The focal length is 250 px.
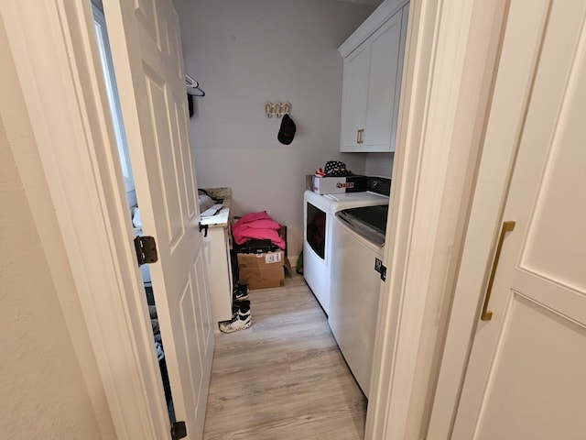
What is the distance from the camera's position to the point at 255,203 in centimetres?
269

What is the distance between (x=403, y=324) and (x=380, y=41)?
72.7 inches

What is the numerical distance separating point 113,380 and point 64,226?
16.8 inches

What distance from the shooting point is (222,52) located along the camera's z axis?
89.9 inches

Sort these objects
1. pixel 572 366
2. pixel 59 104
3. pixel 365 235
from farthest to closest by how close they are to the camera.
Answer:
pixel 365 235 > pixel 572 366 > pixel 59 104

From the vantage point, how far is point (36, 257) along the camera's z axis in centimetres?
51

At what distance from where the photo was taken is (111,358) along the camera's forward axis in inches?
25.4

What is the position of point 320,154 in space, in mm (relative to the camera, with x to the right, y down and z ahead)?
(295, -715, 2709)

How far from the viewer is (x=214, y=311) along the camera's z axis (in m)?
1.87

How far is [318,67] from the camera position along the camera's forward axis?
249cm

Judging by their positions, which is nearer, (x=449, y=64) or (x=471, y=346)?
(x=449, y=64)

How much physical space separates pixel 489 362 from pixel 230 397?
1.29 metres

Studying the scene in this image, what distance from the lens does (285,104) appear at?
2.50 m

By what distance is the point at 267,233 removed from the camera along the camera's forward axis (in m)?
2.35

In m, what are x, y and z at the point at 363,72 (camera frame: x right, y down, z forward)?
(0.57, -1.19, 2.00)

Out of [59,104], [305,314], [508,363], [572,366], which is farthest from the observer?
[305,314]

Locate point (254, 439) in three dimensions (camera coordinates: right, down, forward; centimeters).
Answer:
(-19, 106, 120)

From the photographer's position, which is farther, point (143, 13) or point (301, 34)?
point (301, 34)

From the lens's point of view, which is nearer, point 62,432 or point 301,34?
point 62,432

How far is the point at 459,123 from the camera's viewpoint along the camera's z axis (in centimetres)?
69

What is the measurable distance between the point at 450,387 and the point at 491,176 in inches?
28.5

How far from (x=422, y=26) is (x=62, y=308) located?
1117 mm

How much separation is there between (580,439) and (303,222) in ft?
7.52
